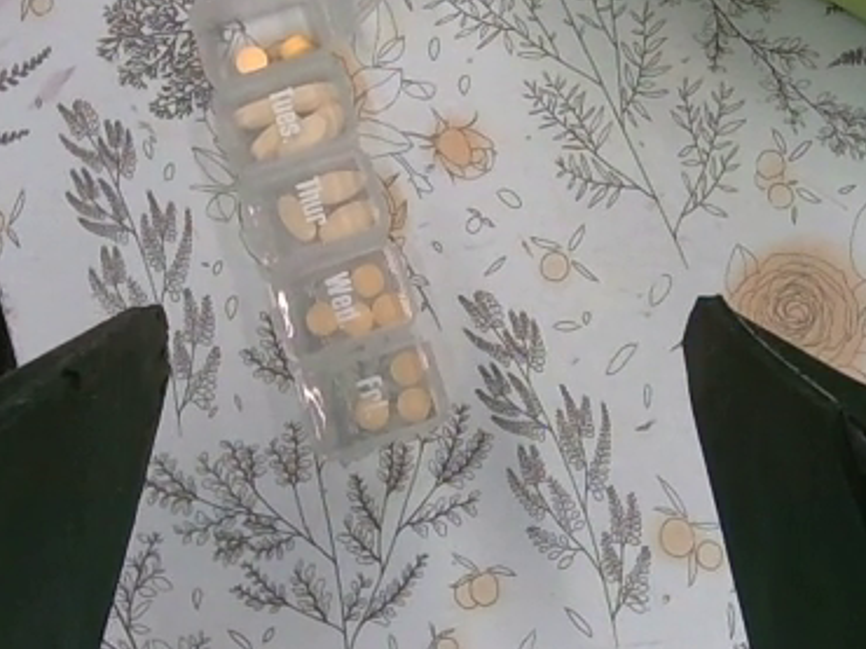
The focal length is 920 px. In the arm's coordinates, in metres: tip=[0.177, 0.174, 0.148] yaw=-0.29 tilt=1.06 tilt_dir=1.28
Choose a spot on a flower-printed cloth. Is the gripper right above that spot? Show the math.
Flower-printed cloth: at (619, 127)
Going straight down, the gripper lands at: (426, 351)
Gap right in the picture: about 0.061 m
Gap up in the picture: about 0.071 m
Picture right, in the arm's axes = (cos(yaw), sin(yaw)) = (cos(-0.29), sin(-0.29)) = (0.958, -0.286)
Picture up, in the arm's axes = (-sin(yaw), cos(yaw)) = (0.286, 0.958)
Move = gap right * picture right + gap up * picture up = 0.061 * (0.958, -0.286) + 0.071 * (0.286, 0.958) = (0.079, 0.051) m
New position = tip + move = (0.177, 0.174) + (0.079, 0.051) = (0.256, 0.225) m
Distance to move = sqrt(0.079^2 + 0.051^2) = 0.094 m
Lined up (within 0.02 m)? 0.094 >= 0.02, so no
